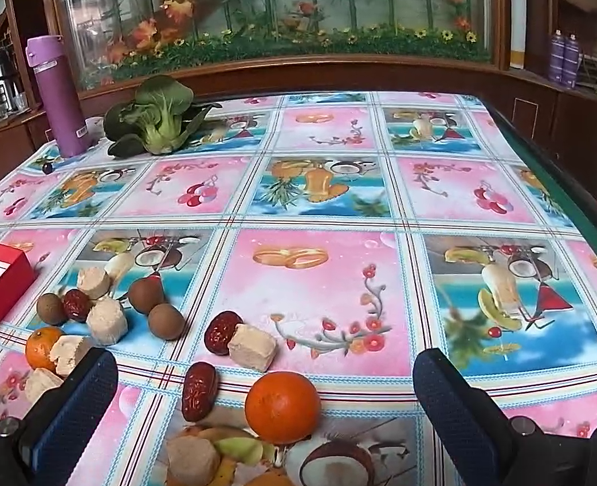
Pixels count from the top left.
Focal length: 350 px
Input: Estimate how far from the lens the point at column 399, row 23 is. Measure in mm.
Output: Roughly 1111 millimetres
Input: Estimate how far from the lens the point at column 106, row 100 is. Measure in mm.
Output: Roughly 1214 millimetres
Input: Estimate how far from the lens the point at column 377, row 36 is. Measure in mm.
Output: Roughly 1136 millimetres
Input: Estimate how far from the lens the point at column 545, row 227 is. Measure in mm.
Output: Roughly 266 millimetres
